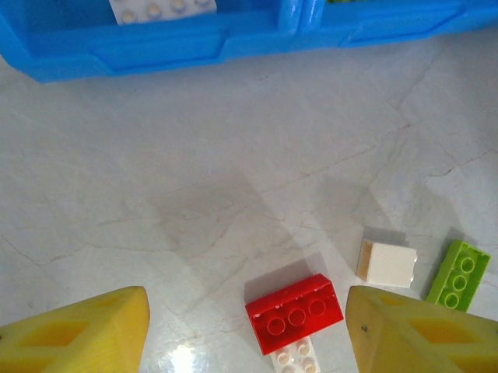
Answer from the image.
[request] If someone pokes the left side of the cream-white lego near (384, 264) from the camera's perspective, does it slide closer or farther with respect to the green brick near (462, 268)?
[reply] Closer.
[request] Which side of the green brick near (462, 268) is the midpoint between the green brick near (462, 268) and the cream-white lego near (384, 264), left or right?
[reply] Left.
